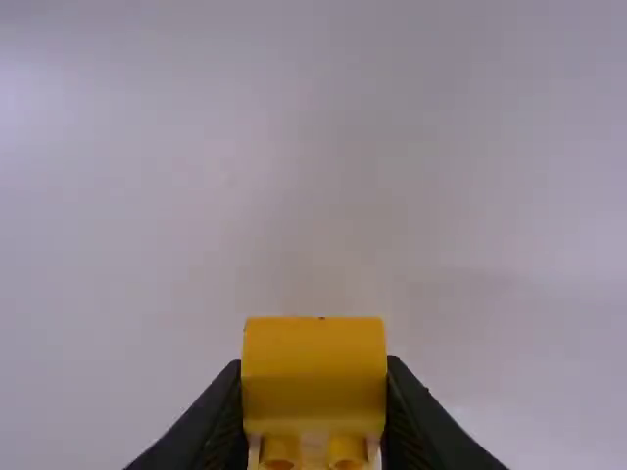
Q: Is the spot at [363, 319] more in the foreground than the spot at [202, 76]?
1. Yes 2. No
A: 1
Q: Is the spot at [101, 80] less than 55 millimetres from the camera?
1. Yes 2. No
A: 2
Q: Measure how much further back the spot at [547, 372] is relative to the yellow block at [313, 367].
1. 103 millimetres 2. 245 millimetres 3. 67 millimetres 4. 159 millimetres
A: 3
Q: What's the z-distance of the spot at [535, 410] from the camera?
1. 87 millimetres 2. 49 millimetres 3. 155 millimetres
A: 3
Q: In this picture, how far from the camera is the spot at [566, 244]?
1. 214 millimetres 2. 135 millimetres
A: 2
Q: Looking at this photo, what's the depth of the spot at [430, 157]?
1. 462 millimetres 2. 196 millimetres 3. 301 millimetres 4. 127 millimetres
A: 4
